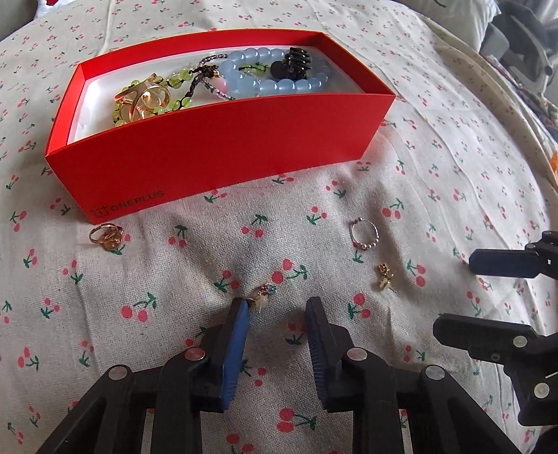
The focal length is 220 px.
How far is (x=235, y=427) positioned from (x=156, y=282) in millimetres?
77

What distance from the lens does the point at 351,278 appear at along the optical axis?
13.2 centimetres

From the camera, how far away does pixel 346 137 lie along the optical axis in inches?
5.62

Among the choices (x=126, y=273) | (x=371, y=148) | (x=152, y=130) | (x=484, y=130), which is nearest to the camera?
(x=152, y=130)

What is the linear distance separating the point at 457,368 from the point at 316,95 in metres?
0.163

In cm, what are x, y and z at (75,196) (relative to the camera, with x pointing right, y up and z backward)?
(-9.8, 1.8, -9.4)

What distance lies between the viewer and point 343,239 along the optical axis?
14.1 centimetres

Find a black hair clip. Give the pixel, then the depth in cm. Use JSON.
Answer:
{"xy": [296, 63], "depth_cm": 13.4}

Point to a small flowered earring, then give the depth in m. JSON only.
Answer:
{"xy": [264, 296], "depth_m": 0.120}

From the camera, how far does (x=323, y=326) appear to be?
94 millimetres

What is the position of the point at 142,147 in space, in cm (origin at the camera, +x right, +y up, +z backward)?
(-5.7, 3.7, -9.2)

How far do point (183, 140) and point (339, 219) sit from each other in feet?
0.307

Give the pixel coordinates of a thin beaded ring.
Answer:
(364, 233)

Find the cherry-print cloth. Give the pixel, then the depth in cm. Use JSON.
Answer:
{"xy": [453, 168], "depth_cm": 19.1}

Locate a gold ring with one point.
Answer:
[106, 236]

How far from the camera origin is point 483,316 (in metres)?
0.122

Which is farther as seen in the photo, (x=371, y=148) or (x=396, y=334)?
(x=371, y=148)

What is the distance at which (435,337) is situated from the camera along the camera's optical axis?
0.353 ft

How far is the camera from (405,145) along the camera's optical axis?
7.28 inches

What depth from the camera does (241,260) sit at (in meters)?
0.125

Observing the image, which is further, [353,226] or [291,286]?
[353,226]

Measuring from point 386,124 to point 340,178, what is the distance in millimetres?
86

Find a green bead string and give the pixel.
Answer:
(174,84)
